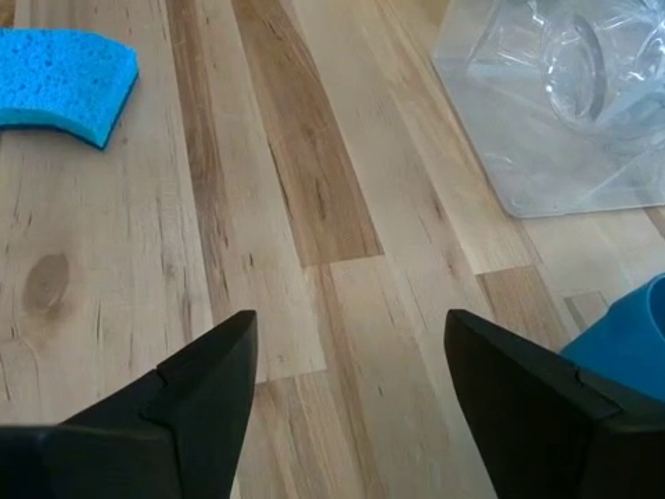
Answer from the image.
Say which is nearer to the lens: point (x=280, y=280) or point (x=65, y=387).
Depth-wise, of point (x=280, y=280) and point (x=65, y=387), the nearer is point (x=65, y=387).
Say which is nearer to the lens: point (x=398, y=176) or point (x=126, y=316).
Depth-wise, of point (x=398, y=176) and point (x=126, y=316), the nearer is point (x=126, y=316).
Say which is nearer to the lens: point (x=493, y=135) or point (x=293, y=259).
Depth-wise, of point (x=493, y=135) and point (x=293, y=259), the nearer is point (x=293, y=259).
